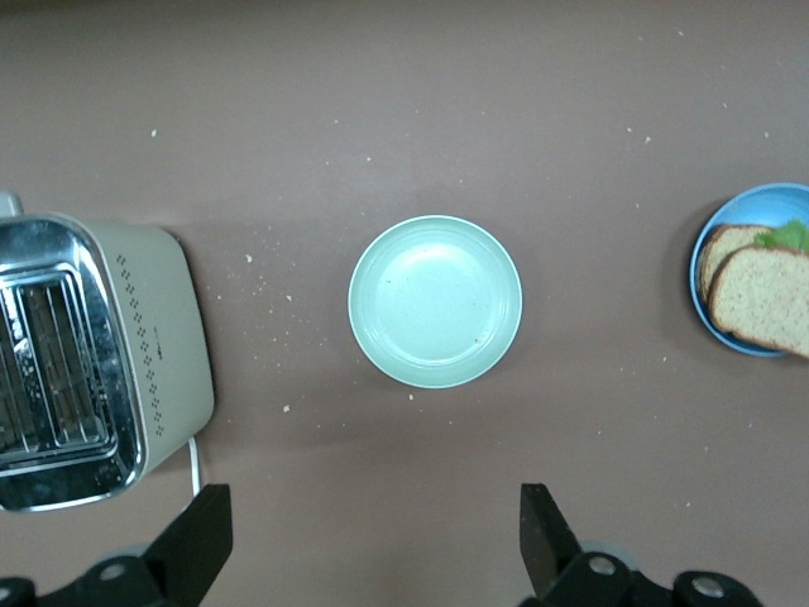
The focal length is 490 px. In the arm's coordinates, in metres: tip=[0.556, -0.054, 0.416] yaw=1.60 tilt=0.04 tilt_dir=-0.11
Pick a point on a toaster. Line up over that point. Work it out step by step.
Toaster: pixel (108, 386)
Where the gripper would land: (402, 315)
Offset right in the image ~ -0.242 m
Offset up in the image ~ -0.028 m
Image right, in the arm's axes = (cos(yaw), sin(yaw)) = (cos(1.60), sin(1.60)) = (-0.029, 1.000)
Image up, in the arm's axes = (-sin(yaw), cos(yaw)) = (-1.000, -0.029)
Move = offset right * image right + offset up * image up = -0.242 * (-0.029, 1.000) + (-0.028) * (-1.000, -0.029) = (0.035, -0.241) m
New position = tip + move = (0.556, -0.054) + (0.035, -0.241) = (0.591, -0.295) m
Length of the move = sqrt(0.035**2 + (-0.241)**2) = 0.244 m
Lined up to begin with (within 0.02 m)? 0.244 >= 0.02, so no
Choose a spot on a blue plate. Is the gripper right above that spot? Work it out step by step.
Blue plate: pixel (434, 291)
Where the gripper would land: (402, 315)
Offset right in the image ~ 0.038 m
Offset up in the image ~ 0.028 m
Image right, in the arm's axes = (cos(yaw), sin(yaw)) = (cos(1.60), sin(1.60)) = (-0.029, 1.000)
Image up, in the arm's axes = (-sin(yaw), cos(yaw)) = (-1.000, -0.029)
Move = offset right * image right + offset up * image up = 0.038 * (-0.029, 1.000) + 0.028 * (-1.000, -0.029) = (-0.029, 0.037) m
New position = tip + move = (0.556, -0.054) + (-0.029, 0.037) = (0.527, -0.017) m
Length of the move = sqrt((-0.029)**2 + 0.037**2) = 0.047 m
Lined up (within 0.02 m)? 0.047 >= 0.02, so no
